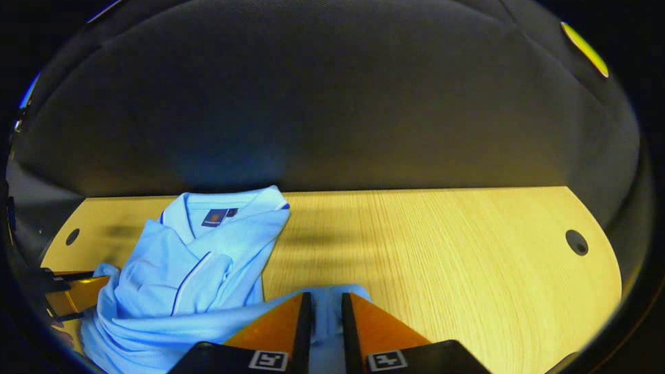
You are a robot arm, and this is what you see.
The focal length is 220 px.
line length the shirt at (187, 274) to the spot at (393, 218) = 21 centimeters
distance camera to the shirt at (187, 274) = 15 centimeters
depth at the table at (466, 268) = 16 centimeters
